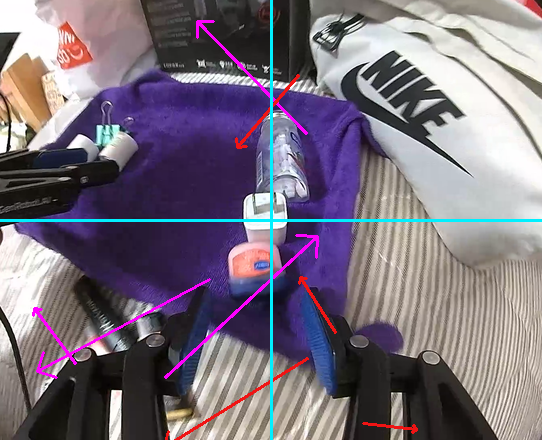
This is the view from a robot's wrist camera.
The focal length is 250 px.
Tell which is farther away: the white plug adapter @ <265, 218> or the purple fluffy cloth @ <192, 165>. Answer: the purple fluffy cloth
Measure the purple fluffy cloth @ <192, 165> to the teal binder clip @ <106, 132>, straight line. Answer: 12.7 centimetres
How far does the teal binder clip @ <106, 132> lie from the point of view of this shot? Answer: 22.6 centimetres
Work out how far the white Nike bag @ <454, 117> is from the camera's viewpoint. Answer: 12.3 centimetres
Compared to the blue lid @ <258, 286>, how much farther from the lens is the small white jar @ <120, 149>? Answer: 5.9 centimetres
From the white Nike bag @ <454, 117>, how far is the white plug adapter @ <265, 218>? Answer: 14.8 centimetres
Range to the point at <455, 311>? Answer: 14.9 centimetres
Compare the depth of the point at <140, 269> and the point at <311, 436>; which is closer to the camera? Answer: the point at <311, 436>
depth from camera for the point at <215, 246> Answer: 17.5 centimetres
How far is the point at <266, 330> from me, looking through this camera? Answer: 13.3 centimetres
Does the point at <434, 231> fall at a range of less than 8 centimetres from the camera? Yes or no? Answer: no
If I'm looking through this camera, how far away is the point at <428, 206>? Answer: 18.1 centimetres
